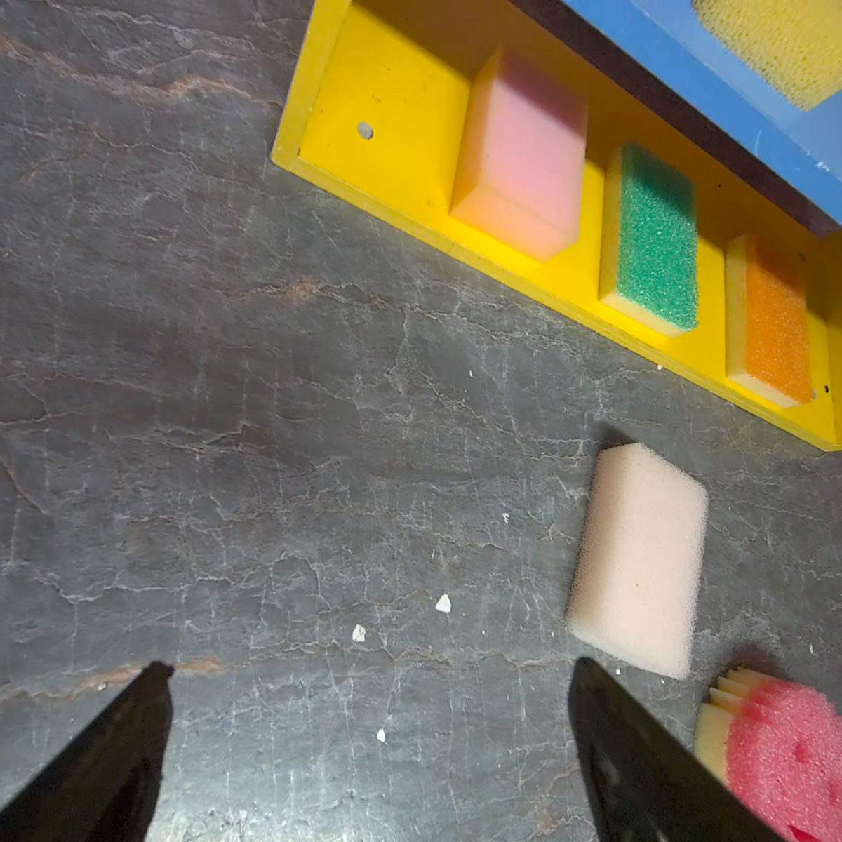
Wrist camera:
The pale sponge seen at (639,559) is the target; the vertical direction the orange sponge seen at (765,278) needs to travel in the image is down.
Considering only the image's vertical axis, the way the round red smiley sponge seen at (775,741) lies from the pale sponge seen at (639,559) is down.
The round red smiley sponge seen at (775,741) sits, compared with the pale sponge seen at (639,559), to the right in the photo.
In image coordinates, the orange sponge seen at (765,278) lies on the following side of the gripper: right.
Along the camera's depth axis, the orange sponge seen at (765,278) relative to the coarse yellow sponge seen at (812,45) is farther.
